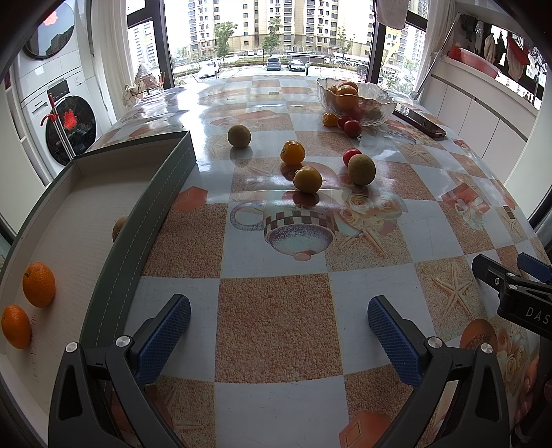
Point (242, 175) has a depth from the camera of 185mm.
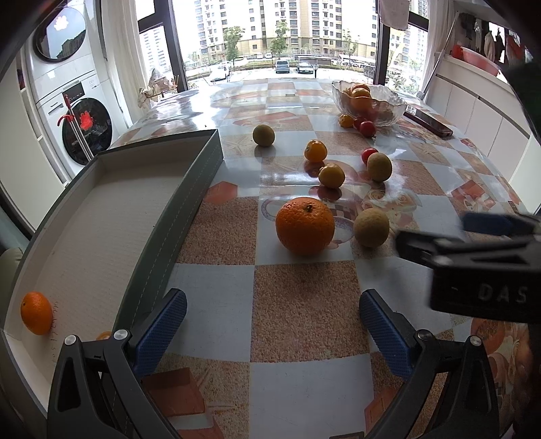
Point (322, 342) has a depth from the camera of 101mm.
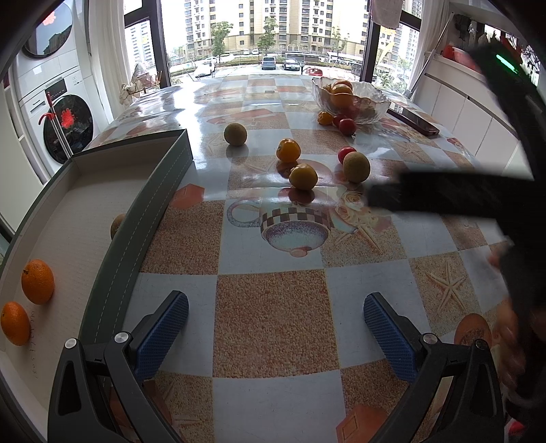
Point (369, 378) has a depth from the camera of 86mm.
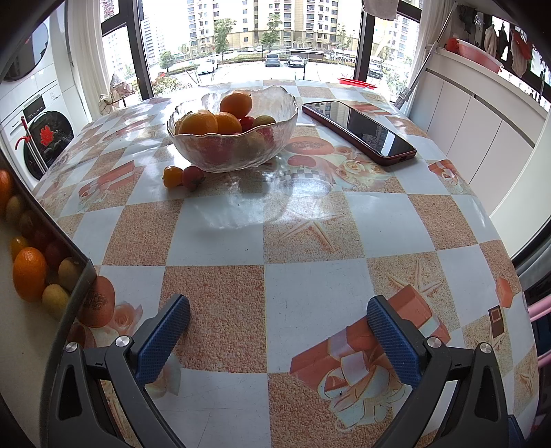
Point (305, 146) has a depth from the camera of 211mm.
